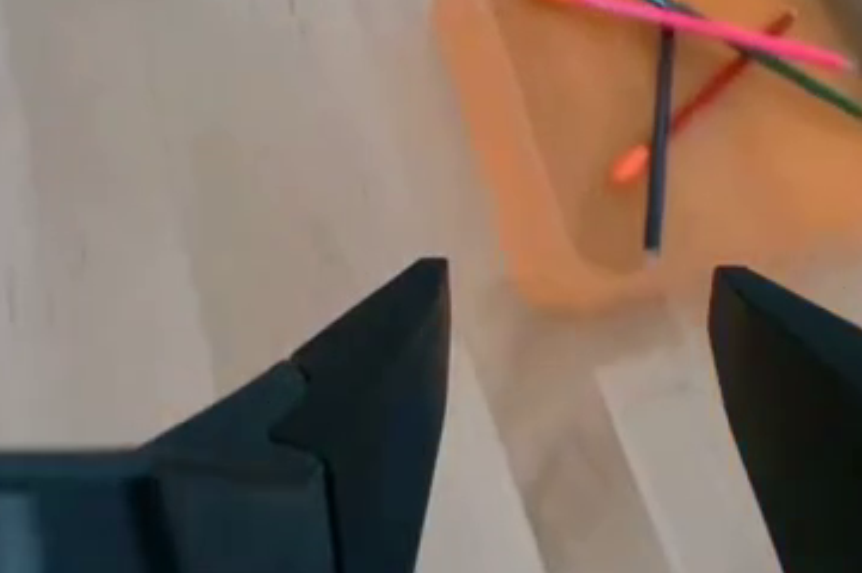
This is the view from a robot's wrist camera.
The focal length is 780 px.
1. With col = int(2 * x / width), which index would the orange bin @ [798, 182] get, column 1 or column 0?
column 1
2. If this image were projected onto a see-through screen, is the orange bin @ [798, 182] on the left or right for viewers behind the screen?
left
